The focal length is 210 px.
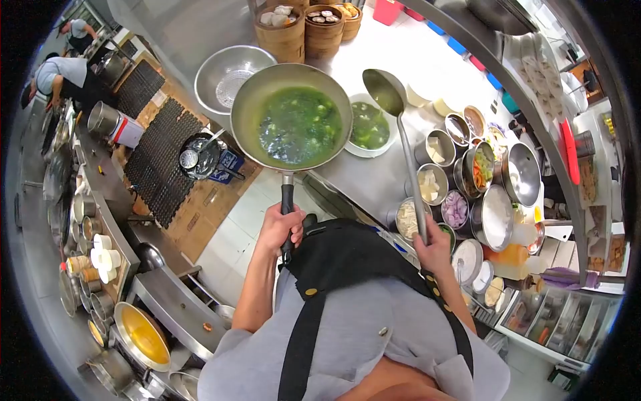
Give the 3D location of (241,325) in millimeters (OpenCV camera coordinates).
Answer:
(-162, 262, 332)

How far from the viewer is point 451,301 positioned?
1.079 feet

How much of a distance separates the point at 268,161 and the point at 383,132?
34.8 cm

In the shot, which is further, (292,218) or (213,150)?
(213,150)

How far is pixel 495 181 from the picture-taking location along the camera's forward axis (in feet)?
1.75

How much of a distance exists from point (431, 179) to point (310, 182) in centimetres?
60.4

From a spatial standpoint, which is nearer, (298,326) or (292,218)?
(298,326)

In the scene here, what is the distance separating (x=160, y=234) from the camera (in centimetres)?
126.3

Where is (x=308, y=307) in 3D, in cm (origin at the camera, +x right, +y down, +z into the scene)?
(-1.5, 13.3, 22.0)

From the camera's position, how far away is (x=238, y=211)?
4.461 feet

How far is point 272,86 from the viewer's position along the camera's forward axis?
0.48 meters

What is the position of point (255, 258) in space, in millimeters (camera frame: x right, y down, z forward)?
(-122, 116, 356)

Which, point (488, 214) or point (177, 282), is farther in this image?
point (177, 282)

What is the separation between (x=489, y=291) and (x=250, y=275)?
2.656ft

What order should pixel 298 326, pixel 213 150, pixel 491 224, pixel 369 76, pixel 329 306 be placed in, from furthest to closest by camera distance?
pixel 213 150 > pixel 491 224 > pixel 369 76 > pixel 329 306 > pixel 298 326

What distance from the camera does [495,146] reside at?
0.60 metres

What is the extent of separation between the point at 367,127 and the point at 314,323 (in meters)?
0.54

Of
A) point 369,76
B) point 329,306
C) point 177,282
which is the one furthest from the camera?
point 177,282

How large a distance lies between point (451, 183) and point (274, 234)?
1.758 feet

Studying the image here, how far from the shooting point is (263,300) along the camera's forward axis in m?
0.35

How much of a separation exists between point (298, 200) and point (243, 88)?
3.428ft

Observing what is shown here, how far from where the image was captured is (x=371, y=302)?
215 millimetres

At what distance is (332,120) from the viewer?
51.4 cm
